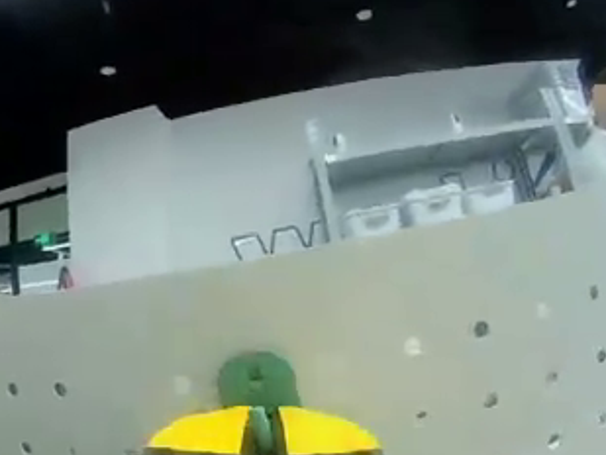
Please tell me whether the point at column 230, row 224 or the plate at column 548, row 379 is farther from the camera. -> The point at column 230, row 224 is the farther one.
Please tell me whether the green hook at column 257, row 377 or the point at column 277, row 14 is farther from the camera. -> The point at column 277, row 14 is the farther one.
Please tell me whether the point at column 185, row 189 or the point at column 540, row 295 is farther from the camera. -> The point at column 185, row 189 is the farther one.
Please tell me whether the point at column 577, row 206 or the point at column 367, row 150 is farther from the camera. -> The point at column 367, row 150 is the farther one.
